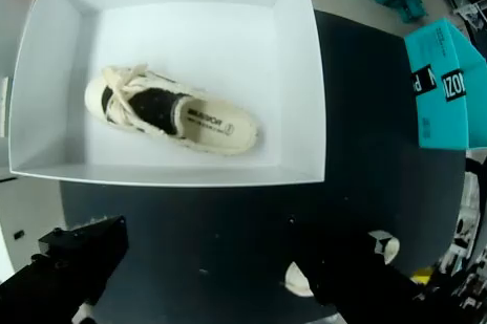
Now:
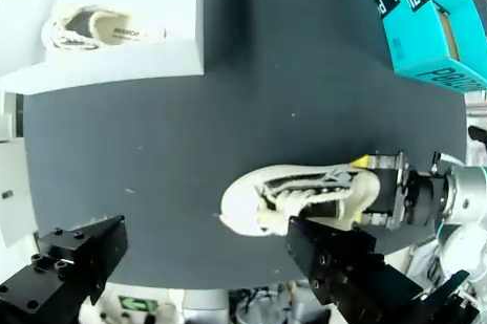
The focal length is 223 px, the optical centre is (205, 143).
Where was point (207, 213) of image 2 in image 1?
[273, 282]
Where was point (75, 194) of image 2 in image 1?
[137, 273]
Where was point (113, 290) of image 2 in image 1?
hidden
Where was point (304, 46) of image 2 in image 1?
[360, 135]
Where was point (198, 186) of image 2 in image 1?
[267, 262]
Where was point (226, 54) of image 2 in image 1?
hidden
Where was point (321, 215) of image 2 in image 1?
hidden
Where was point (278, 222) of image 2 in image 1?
hidden
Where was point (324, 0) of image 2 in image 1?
[377, 83]
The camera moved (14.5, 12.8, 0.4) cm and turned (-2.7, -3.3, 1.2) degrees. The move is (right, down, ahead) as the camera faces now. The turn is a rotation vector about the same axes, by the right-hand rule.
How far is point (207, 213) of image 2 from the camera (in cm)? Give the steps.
In image 1: (273, 282)
Lens distortion: too large to triangulate
Depth ≈ 34.7 cm
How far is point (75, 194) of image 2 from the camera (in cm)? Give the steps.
In image 1: (137, 273)
Lens distortion: too large to triangulate
Depth ≈ 35.7 cm
